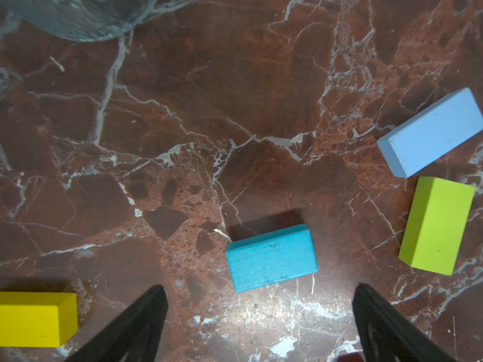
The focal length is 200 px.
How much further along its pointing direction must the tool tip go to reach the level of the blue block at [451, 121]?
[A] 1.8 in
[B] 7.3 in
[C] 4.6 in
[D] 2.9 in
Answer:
[D] 2.9 in
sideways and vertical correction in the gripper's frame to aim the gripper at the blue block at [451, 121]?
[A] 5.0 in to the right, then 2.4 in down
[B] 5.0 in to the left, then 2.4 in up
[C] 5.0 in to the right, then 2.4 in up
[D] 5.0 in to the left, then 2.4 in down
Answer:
[C] 5.0 in to the right, then 2.4 in up
